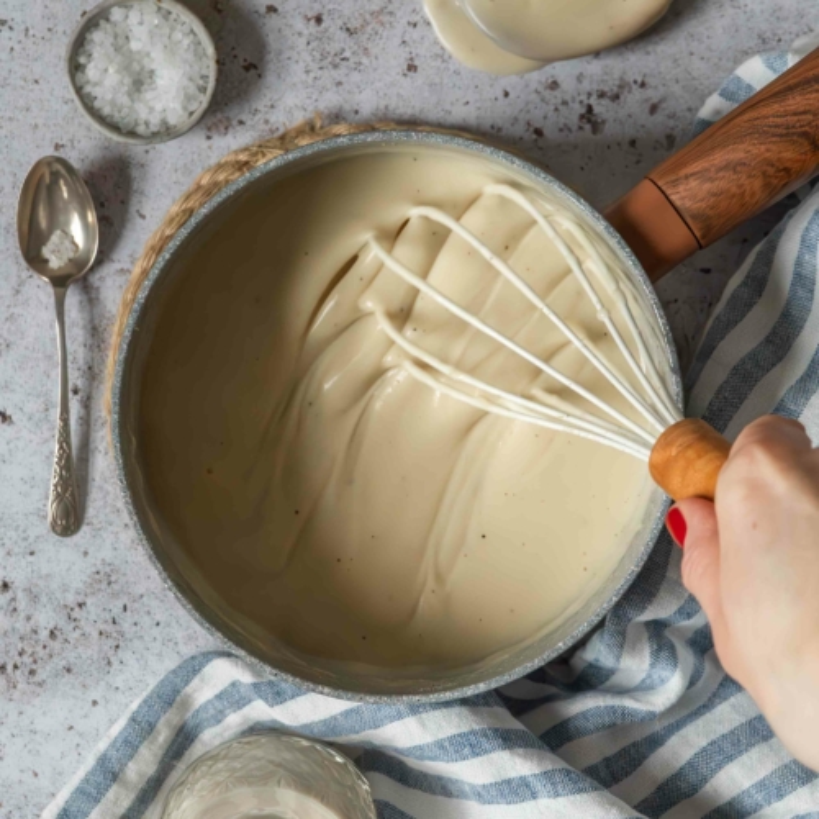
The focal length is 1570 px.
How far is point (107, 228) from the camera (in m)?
0.584
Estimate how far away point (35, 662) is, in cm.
59.3
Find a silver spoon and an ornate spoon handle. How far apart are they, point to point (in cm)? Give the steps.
Silver spoon: at (33, 231), depth ≈ 57.9 cm
Ornate spoon handle: at (63, 444), depth ≈ 57.8 cm
Gap in the image plane ≈ 7.9 cm
Depth gap = 57.9 − 57.8 = 0.1 cm
Distance = √(gap in the image plane² + depth gap²) = √(7.9² + 0.1²) = 7.9 cm
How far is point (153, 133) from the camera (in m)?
0.572
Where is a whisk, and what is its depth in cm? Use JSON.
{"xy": [615, 429], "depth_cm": 49.0}
